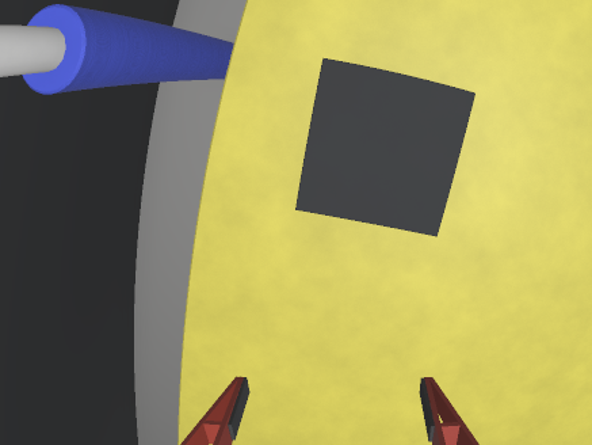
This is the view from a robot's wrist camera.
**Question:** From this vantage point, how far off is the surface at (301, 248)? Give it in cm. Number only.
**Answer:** 41.3

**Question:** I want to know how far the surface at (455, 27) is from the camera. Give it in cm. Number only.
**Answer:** 32.9

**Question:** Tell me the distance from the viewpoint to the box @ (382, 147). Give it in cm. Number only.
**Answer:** 35.0

